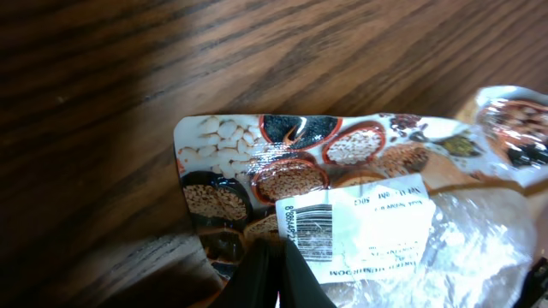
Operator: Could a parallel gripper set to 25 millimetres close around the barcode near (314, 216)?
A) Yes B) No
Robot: A
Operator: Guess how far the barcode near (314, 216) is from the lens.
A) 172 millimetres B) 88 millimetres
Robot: B
